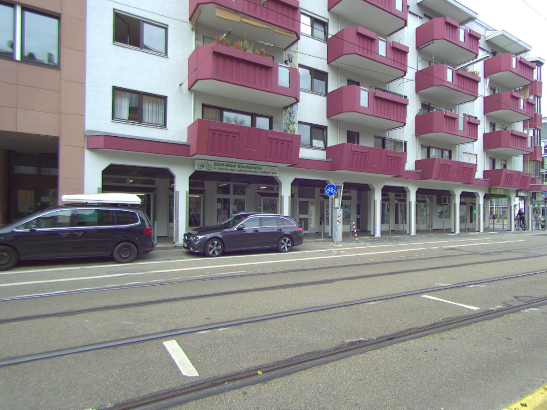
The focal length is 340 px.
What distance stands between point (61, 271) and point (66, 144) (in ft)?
17.6

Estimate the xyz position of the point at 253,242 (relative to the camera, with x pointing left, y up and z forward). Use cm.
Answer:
(72, -133, 1252)

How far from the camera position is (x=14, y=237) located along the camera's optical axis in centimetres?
922

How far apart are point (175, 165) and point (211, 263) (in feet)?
19.3

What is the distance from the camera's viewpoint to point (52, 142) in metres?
13.2

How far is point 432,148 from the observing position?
75.4 feet

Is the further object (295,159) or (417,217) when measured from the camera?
(417,217)

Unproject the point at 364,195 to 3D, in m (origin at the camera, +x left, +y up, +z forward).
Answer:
(-6.84, 0.64, 24.75)

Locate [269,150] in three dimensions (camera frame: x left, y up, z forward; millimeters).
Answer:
(141, 2258, 14578)

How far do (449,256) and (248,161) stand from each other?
9075mm

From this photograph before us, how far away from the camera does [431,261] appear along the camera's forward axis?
9.50 meters

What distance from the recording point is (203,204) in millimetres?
18547

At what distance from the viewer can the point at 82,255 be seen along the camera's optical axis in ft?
35.9

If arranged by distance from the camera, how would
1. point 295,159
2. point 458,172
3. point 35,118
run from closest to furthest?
1. point 35,118
2. point 295,159
3. point 458,172

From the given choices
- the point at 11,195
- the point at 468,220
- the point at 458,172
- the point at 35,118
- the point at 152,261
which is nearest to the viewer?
the point at 152,261

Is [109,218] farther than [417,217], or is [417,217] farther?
[417,217]

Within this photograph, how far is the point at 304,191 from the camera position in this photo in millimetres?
22532

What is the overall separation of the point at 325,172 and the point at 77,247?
11.8 metres

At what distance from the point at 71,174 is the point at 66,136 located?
1.26 meters

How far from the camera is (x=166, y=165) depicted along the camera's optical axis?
13.7 m

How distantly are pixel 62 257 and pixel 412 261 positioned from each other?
10.5 metres

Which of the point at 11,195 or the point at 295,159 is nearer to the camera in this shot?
the point at 295,159

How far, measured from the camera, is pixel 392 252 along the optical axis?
1179 centimetres
